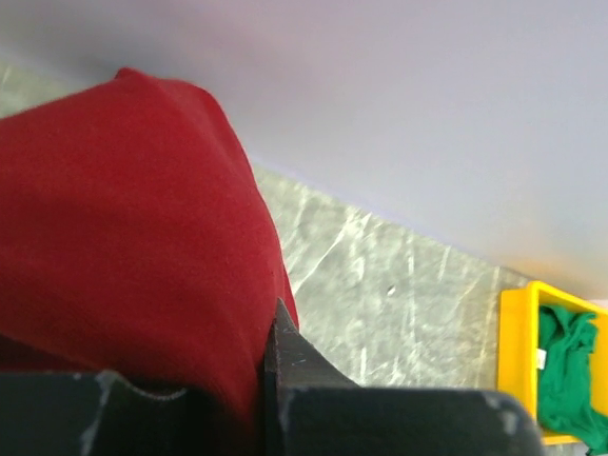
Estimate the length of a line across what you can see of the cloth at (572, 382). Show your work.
True size: about 22.4 cm
Edges: (572, 313), (572, 434)
Size in pixels = 434 - 313 = 121 px
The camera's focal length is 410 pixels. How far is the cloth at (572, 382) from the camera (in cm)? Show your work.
Distance from the camera = focal length * true size / size in pixels = 410 * 22.4 / 121 = 75.9 cm
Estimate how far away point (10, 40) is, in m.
0.28
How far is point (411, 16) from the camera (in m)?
0.21
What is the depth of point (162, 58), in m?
0.28
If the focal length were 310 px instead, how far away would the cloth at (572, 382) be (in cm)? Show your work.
Distance from the camera = focal length * true size / size in pixels = 310 * 22.4 / 121 = 57.4 cm
